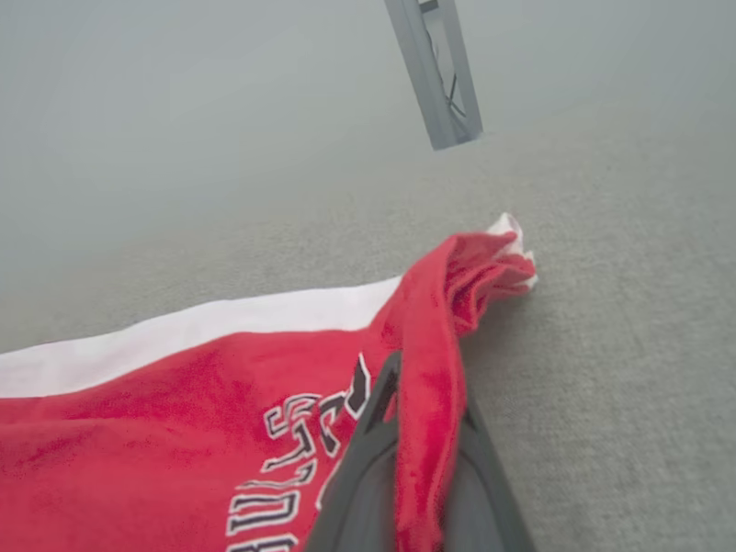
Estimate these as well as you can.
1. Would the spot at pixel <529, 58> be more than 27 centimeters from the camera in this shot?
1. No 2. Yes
2
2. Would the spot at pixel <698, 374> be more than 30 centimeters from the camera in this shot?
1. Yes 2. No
2
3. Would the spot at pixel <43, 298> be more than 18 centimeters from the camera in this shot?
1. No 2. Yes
2
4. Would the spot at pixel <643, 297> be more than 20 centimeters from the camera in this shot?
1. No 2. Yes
1
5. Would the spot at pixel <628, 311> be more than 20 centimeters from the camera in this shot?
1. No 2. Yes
1
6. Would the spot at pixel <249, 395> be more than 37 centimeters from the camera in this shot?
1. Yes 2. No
2
